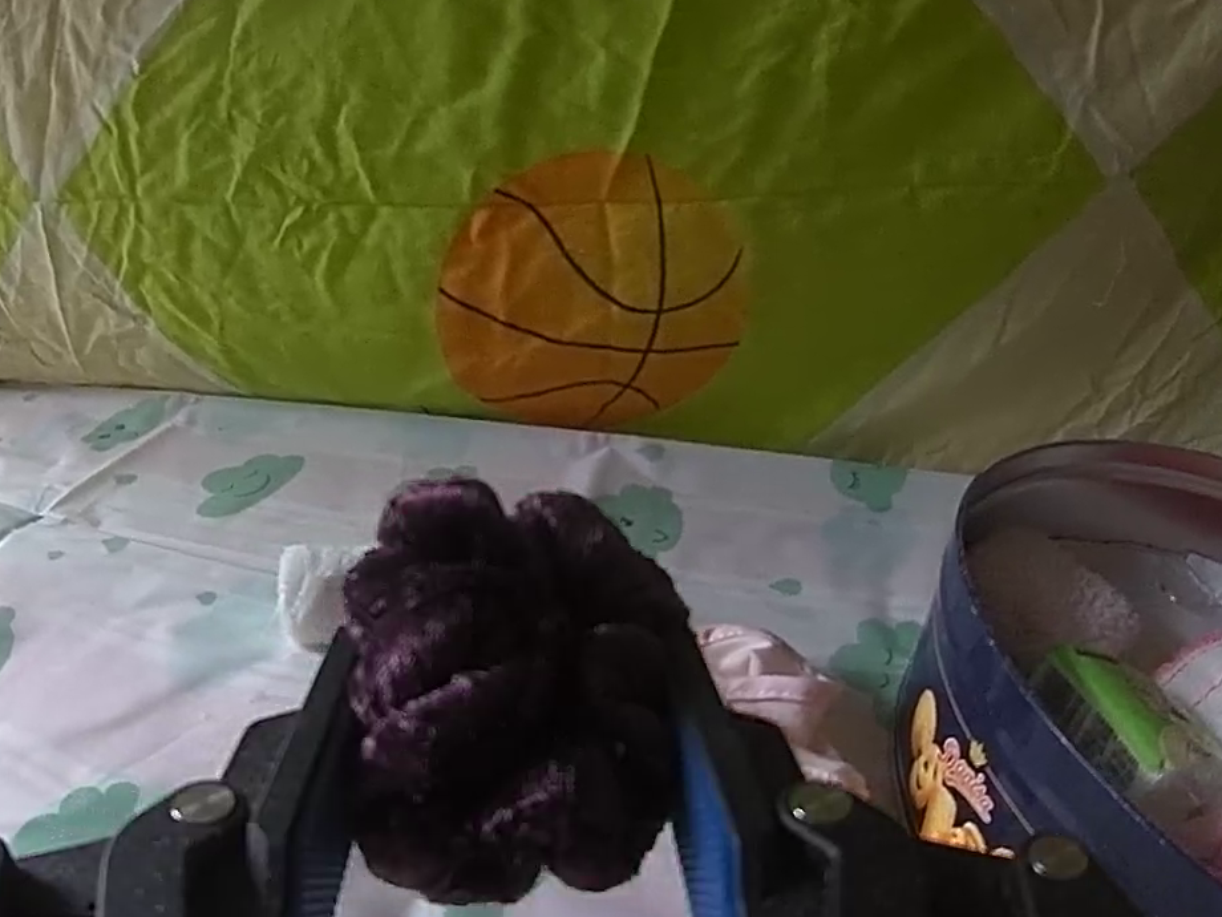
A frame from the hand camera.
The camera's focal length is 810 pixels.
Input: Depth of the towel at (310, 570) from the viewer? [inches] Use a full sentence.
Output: Along the camera's viewing axis, the towel at (310, 570) is 10.5 in out.
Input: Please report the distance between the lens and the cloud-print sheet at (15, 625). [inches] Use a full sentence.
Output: The estimated depth of the cloud-print sheet at (15, 625) from the camera is 10.8 in.
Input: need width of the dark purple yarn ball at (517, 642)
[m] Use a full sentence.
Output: From the image, the width of the dark purple yarn ball at (517, 642) is estimated at 0.041 m.
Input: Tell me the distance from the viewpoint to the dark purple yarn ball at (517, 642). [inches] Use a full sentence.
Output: The camera is separated from the dark purple yarn ball at (517, 642) by 3.9 in.
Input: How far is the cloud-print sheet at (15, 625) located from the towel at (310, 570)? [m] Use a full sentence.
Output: The 3D distance between the cloud-print sheet at (15, 625) and the towel at (310, 570) comes to 0.132 m.
